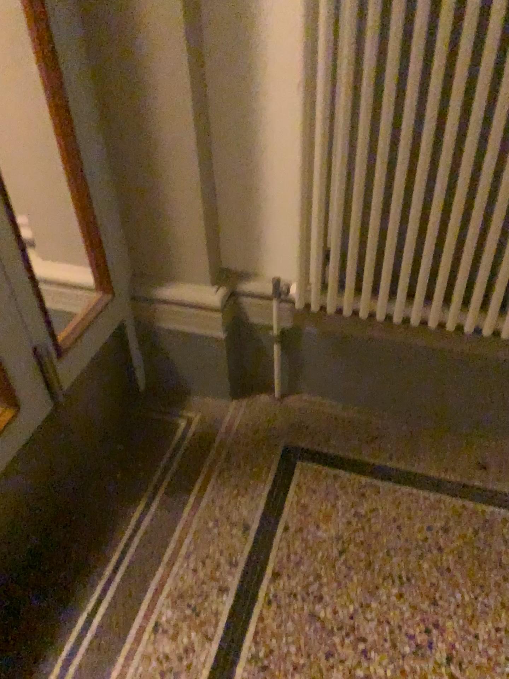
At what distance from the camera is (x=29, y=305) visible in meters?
1.30

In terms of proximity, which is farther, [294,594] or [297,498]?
[297,498]

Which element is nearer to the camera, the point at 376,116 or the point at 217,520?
the point at 376,116

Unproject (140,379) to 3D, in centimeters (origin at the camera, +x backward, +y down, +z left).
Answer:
(-196, 16, 39)

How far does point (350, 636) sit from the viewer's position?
4.30ft

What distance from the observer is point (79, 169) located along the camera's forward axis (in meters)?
1.50

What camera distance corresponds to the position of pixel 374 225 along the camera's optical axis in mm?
1495

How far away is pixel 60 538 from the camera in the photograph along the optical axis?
1.51m

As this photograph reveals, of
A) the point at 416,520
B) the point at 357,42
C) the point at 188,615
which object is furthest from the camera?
the point at 416,520

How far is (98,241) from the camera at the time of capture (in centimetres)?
160

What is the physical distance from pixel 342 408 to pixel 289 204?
0.70 m

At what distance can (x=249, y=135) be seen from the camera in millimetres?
1495

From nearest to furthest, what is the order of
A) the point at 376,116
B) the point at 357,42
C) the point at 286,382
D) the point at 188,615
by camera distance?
the point at 357,42 < the point at 376,116 < the point at 188,615 < the point at 286,382

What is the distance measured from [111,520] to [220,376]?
568 mm

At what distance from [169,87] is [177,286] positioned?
1.90 feet

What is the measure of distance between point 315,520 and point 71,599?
653 millimetres

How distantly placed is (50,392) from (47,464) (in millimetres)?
220

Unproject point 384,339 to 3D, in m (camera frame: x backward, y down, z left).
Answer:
(-1.71, 0.02, -0.40)

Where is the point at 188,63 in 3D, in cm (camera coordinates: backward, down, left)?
(-132, -63, 15)

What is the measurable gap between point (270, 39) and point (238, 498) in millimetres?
1193

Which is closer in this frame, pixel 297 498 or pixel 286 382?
pixel 297 498

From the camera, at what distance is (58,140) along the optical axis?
154cm

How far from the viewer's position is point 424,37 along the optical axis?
1120 mm
